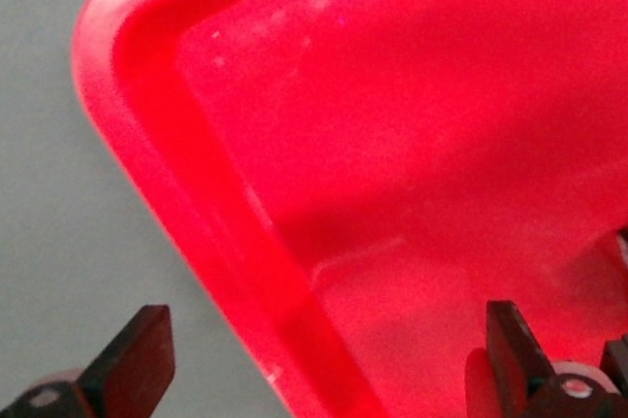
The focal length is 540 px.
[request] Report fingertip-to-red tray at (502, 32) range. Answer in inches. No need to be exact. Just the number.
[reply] 5
